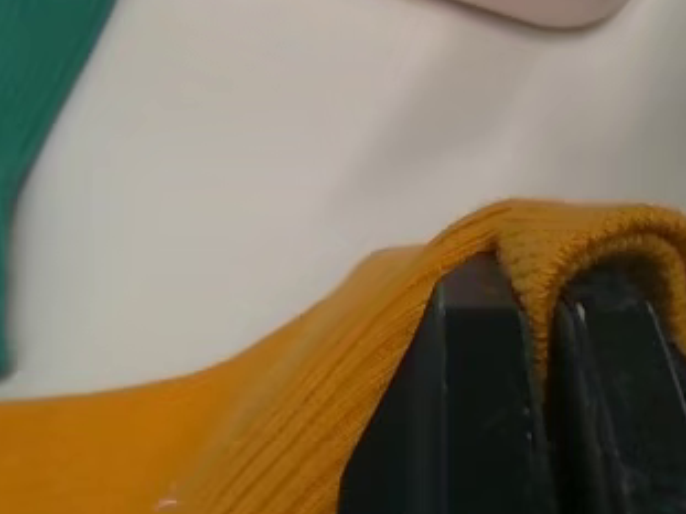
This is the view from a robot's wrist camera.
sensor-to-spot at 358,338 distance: 4 in
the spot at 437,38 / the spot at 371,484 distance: 9 in
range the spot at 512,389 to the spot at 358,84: 8 in
